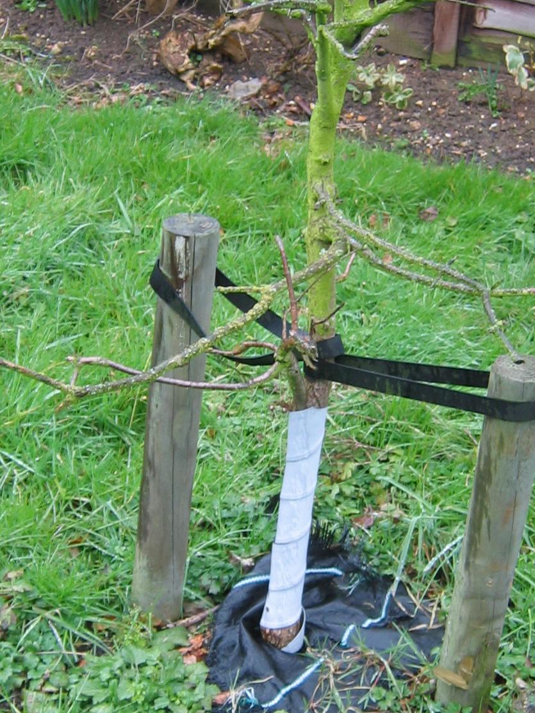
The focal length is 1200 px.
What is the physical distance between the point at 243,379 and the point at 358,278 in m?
0.70

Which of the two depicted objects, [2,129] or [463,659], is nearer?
[463,659]

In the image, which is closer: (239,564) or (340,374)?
(340,374)

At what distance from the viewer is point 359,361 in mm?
2576

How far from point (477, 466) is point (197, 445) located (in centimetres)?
82

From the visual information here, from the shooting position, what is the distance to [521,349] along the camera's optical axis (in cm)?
401

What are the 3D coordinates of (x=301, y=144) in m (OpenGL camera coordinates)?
(0.15, 0.93, -5.31)

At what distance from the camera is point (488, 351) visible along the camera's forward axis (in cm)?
392

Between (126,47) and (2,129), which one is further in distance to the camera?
(126,47)

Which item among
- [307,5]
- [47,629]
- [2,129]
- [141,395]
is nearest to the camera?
[307,5]

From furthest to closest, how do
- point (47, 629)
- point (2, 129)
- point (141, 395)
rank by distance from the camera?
point (2, 129), point (141, 395), point (47, 629)

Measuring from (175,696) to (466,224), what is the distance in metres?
2.64

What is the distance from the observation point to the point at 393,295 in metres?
4.24

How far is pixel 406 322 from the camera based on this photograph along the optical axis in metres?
4.01

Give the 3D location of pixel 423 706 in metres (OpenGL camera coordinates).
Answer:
(0.36, -0.80, -2.71)

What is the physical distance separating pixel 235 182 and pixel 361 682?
247cm

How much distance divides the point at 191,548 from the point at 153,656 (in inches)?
17.1

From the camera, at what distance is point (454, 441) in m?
3.57

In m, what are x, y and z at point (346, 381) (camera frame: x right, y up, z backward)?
(0.17, -0.06, -2.58)

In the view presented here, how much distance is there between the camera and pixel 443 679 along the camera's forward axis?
2635 mm

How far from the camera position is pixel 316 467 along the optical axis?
105 inches

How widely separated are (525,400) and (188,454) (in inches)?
33.0

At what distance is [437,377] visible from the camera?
2.45 metres
